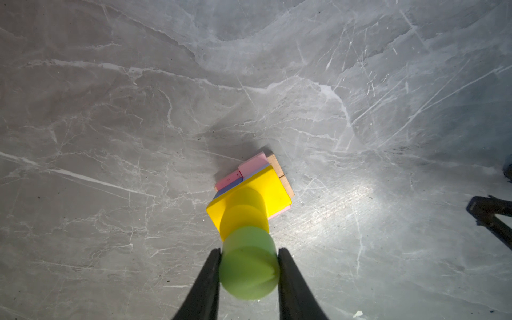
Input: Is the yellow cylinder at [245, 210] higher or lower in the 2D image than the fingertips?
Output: higher
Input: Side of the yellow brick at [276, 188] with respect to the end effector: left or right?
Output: right
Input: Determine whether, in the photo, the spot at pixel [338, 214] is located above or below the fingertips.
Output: above
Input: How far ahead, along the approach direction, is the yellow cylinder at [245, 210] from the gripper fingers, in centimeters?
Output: 2.0 cm
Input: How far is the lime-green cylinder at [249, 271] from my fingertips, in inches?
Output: 0.5 in
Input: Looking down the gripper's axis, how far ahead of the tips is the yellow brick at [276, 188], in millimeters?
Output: 49 mm
